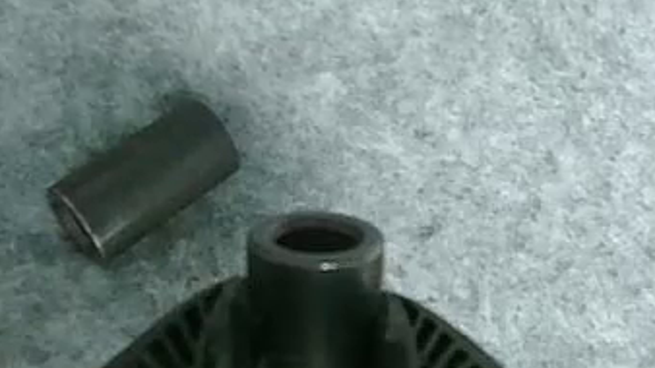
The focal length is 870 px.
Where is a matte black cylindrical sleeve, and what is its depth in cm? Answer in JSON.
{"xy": [109, 202], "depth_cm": 16.0}
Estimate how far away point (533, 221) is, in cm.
20.6
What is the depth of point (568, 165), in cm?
21.5
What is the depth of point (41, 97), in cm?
17.4
